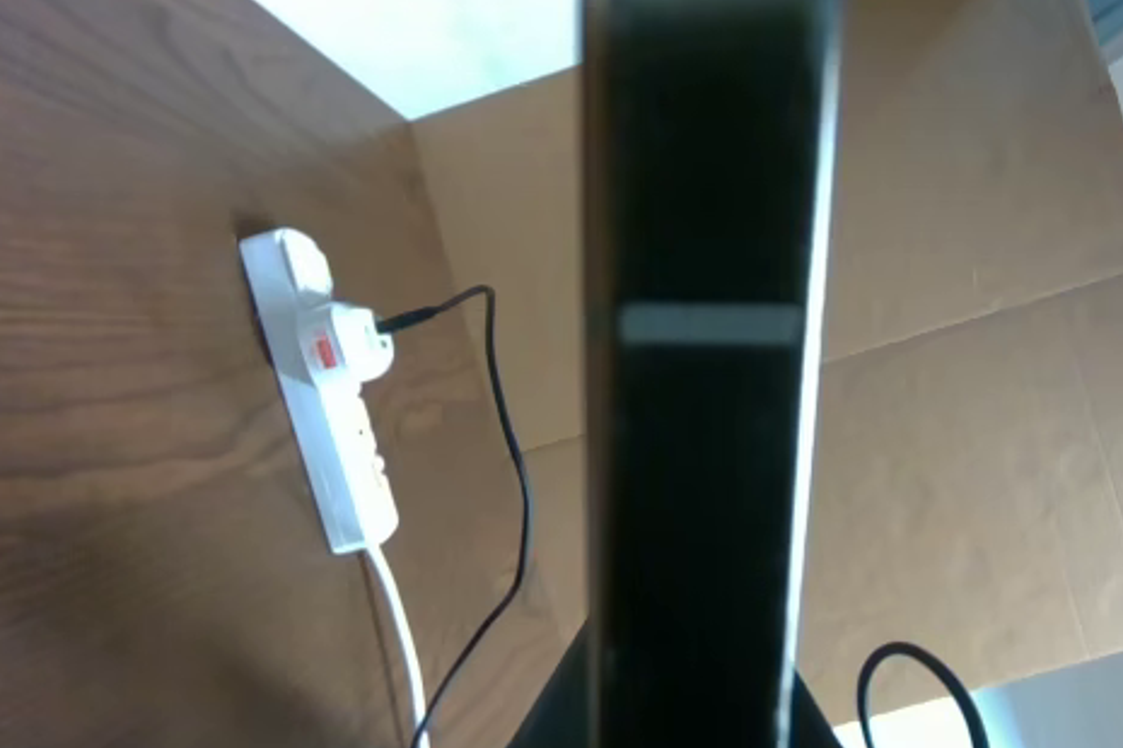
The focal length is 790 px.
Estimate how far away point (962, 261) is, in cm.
88.6
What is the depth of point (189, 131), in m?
0.463
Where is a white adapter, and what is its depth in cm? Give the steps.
Pixel: (332, 353)
Endpoints: (294, 231), (389, 535)
Span in pixels = sqrt((389 - 294)**2 + (535 - 231)**2) = 318 px
Actual span ~ 20.6 cm
Depth = focal length * actual span / span in pixels = 790 * 20.6 / 318 = 51.2 cm
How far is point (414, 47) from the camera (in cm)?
76.2
